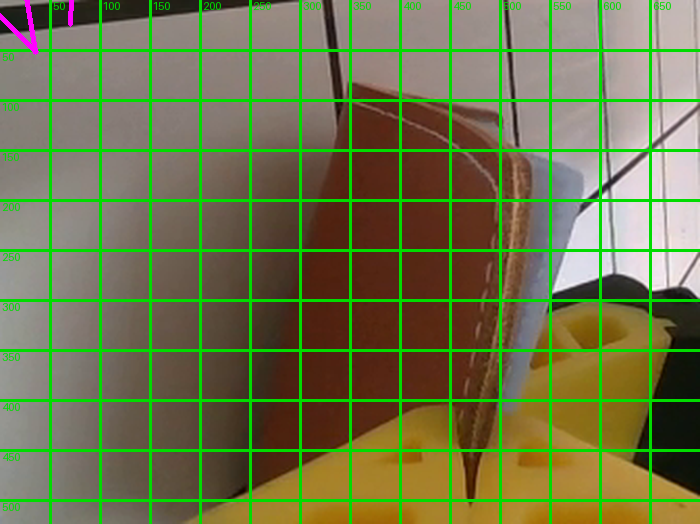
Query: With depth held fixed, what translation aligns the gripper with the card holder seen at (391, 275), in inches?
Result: left by 0.5 / up by 0.0
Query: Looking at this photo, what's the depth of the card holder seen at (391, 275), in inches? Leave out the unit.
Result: 4.9
